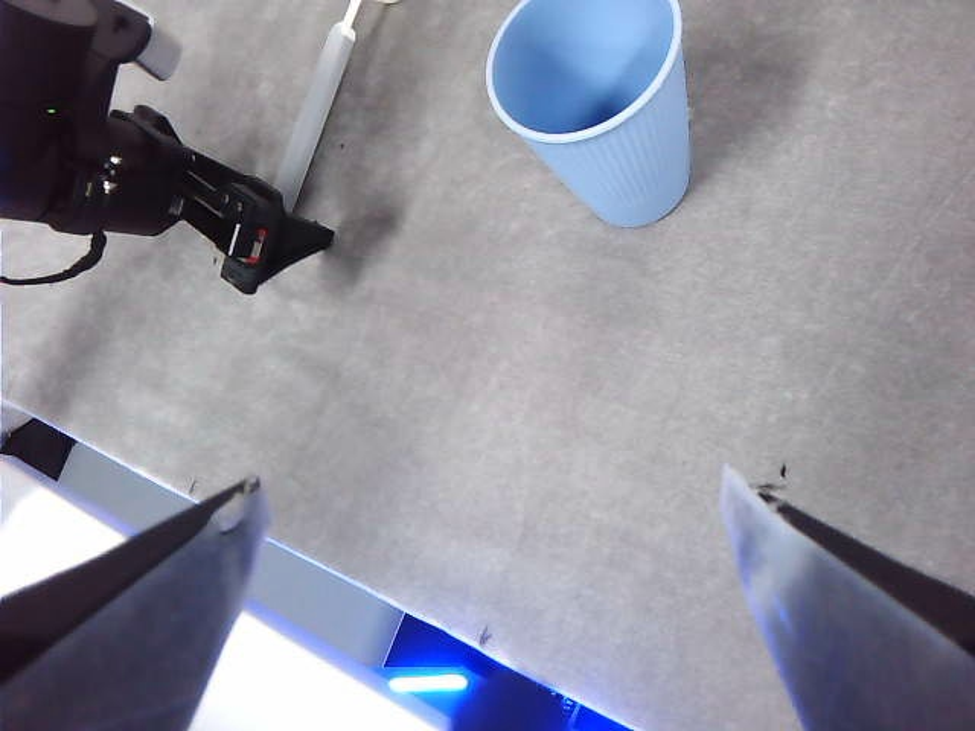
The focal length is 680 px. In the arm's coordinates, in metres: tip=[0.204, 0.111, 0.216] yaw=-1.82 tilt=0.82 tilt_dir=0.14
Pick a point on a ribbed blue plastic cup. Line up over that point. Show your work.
Ribbed blue plastic cup: at (584, 72)
Going straight down, the gripper lands at: (663, 576)
Offset right in the image ≈ -0.011 m
Offset up in the image ≈ 0.234 m
Image right, in the arm's axes = (cos(yaw), sin(yaw)) = (cos(-1.82), sin(-1.82)) = (-0.247, -0.969)
Image up, in the arm's axes = (-sin(yaw), cos(yaw)) = (0.969, -0.247)
Move = offset right · image right + offset up · image up = -0.011 · (-0.247, -0.969) + 0.234 · (0.969, -0.247) = (0.229, -0.047) m
Goal = tip + move = (0.204, 0.111) + (0.229, -0.047) = (0.433, 0.064) m
Distance to move = √(0.229² + (-0.047)²) = 0.234 m
Lined up to begin with (within 0.02 m)? 0.234 ≥ 0.02, so no
